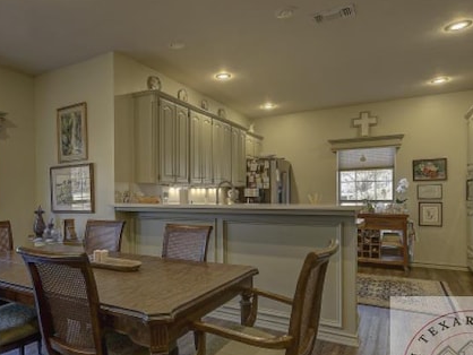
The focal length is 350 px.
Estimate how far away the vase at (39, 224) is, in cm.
365.2
